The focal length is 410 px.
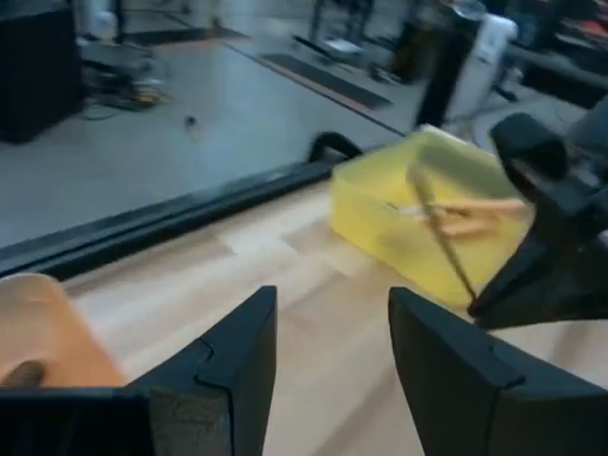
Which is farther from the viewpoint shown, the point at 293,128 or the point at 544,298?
the point at 293,128

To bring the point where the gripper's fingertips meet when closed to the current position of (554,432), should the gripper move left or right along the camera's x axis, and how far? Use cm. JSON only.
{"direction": "right", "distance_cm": 2.1}

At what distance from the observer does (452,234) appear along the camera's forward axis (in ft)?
1.612

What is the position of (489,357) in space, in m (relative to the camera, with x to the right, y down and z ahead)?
(0.031, 0.021, 0.068)

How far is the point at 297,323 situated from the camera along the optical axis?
34.6 cm

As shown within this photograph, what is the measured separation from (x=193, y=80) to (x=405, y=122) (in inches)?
69.35

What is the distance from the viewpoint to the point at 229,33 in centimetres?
461.2

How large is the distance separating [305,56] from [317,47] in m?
0.166

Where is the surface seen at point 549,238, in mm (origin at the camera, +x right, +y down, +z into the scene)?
(132, 6, 221)

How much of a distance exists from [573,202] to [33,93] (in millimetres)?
2457

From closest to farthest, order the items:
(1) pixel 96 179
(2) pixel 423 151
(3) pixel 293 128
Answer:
(2) pixel 423 151, (1) pixel 96 179, (3) pixel 293 128

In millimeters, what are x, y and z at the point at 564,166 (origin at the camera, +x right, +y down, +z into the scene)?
(153, -36, 243)

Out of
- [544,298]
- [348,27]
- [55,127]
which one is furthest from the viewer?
[348,27]

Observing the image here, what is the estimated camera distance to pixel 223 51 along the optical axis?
4.078m

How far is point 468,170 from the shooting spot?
600 mm

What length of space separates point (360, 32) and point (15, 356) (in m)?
5.207

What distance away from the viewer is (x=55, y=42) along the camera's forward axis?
2.102 m

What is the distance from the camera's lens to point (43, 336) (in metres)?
0.265

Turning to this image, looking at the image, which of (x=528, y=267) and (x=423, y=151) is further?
(x=423, y=151)

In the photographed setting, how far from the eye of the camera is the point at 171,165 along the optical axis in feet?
7.267

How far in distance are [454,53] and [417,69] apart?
2.704 metres

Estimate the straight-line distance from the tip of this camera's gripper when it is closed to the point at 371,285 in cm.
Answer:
30.2

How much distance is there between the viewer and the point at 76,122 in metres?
2.380

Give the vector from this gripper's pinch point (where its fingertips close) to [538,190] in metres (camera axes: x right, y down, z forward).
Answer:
(0.122, -0.041, 0.120)

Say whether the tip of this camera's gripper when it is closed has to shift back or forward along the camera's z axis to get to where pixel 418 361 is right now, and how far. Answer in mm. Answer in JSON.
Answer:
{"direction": "back", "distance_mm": 24}

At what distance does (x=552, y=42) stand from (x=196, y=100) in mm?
2499

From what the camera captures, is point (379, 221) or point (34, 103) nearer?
point (379, 221)
